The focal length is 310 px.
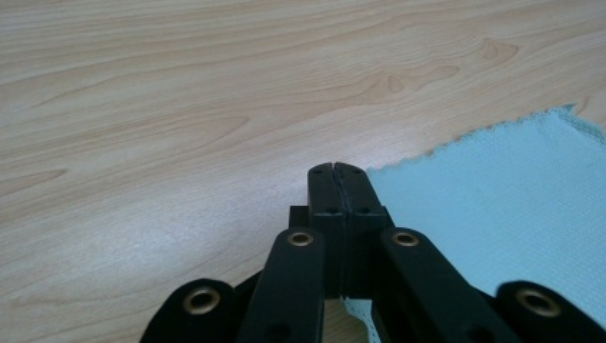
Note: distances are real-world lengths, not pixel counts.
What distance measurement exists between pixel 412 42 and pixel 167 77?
0.590 ft

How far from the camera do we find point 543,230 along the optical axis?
17.9 cm

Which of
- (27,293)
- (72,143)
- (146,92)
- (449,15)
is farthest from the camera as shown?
(449,15)

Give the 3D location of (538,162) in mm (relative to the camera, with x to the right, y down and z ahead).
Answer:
(154, -6, 202)

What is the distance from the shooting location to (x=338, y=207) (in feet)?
0.281

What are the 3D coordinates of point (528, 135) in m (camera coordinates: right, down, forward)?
(0.154, -0.025, 0.211)

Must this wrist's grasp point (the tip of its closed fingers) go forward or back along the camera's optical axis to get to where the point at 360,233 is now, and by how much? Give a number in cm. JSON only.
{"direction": "back", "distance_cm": 3.1}

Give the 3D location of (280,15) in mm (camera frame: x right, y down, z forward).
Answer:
(-17, -118, 233)

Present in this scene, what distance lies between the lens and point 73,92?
18.0cm

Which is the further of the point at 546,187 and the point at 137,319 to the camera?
the point at 546,187

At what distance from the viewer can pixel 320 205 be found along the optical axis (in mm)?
87

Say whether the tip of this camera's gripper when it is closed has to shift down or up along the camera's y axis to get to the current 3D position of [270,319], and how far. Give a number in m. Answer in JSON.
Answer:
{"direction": "down", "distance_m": 0.017}

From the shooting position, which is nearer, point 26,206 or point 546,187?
point 26,206

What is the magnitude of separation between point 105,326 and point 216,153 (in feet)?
0.310

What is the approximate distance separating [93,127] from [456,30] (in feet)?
0.891

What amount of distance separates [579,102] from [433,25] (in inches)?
4.89

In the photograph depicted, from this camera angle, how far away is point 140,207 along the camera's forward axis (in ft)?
0.509

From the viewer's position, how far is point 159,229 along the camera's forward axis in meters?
0.152

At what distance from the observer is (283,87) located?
202 mm

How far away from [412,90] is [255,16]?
0.127 m

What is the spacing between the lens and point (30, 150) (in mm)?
161

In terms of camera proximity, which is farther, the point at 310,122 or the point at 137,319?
the point at 310,122

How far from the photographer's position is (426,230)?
170 millimetres

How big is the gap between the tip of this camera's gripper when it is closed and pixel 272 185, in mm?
62

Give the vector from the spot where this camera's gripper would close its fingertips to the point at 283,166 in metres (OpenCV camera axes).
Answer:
(-0.021, -0.011, 0.063)

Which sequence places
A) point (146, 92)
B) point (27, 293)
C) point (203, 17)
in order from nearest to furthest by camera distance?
point (27, 293), point (146, 92), point (203, 17)

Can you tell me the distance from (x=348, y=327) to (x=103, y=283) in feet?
0.363
